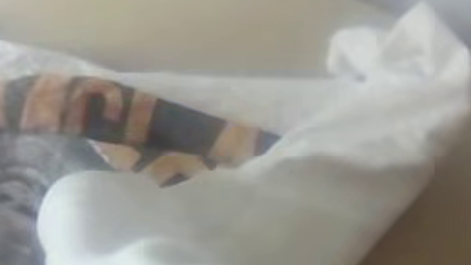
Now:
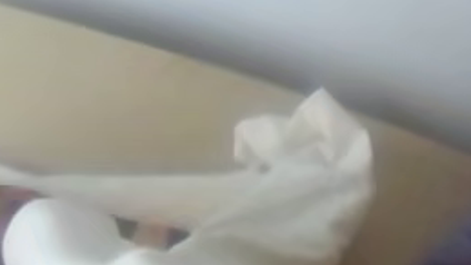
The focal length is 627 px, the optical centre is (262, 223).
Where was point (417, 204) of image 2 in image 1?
out of view
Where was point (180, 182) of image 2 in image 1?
[273, 83]
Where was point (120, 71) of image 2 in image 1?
out of view
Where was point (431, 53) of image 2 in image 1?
out of view
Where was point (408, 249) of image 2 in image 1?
out of view
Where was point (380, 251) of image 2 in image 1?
out of view
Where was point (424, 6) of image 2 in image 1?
out of view
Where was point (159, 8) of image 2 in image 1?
out of view
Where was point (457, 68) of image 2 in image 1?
out of view
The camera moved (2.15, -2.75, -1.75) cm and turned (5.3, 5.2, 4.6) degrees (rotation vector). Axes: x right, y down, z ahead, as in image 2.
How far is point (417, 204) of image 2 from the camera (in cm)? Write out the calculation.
In image 1: out of view, so can't triangulate
Depth by eye ≈ 51.9 cm
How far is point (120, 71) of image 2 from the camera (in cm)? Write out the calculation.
In image 1: out of view, so can't triangulate
Depth by eye ≈ 61.4 cm
